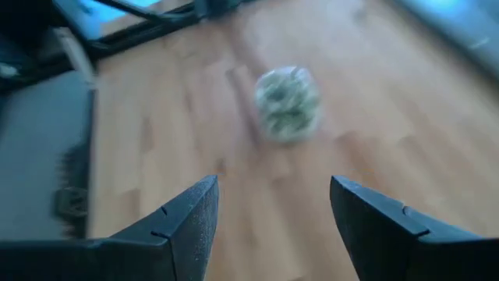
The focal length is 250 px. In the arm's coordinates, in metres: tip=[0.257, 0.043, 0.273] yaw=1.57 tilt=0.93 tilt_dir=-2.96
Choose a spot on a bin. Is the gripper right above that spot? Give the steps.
Bin: at (288, 101)
Spot straight below the gripper: (307, 261)
Gap right in the image ~ -0.005 m
Gap up in the image ~ 0.238 m
Image right, in the arm's axes = (cos(yaw), sin(yaw)) = (cos(1.57), sin(1.57)) = (0.001, 1.000)
Image up, in the arm's axes = (-sin(yaw), cos(yaw)) = (-1.000, 0.001)
Move = gap right * image right + gap up * image up = -0.005 * (0.001, 1.000) + 0.238 * (-1.000, 0.001) = (-0.238, -0.005) m
Target = tip + move = (0.257, 0.043) + (-0.238, -0.005) = (0.019, 0.038) m
Distance to move = sqrt((-0.238)**2 + (-0.005)**2) = 0.238 m
Lined up (within 0.02 m)? 0.238 >= 0.02, so no
